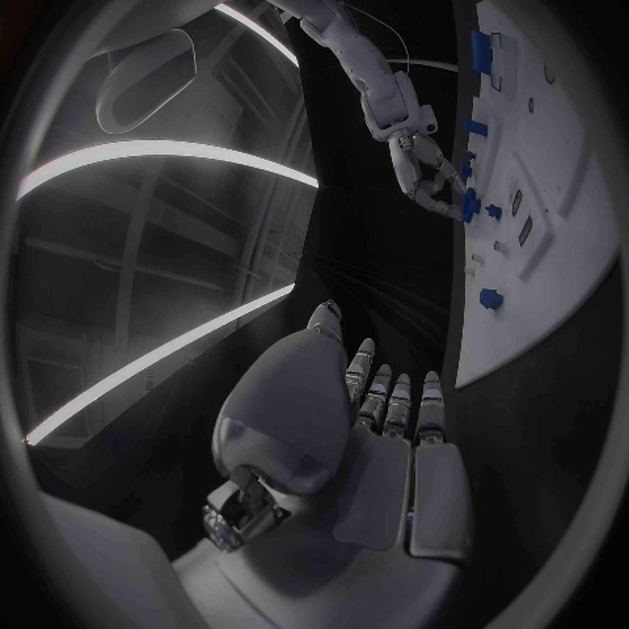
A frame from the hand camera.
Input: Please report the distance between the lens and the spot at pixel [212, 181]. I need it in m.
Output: Looks like 1.659 m.
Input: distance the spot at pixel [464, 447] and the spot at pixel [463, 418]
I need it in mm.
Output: Around 28 mm.
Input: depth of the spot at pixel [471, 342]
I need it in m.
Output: Somewhere near 0.158 m.
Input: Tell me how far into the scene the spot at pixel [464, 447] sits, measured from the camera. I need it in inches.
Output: That's 4.5 in.
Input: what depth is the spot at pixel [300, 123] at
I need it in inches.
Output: I'd say 86.9 in.
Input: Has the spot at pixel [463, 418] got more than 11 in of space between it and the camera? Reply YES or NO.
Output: NO.
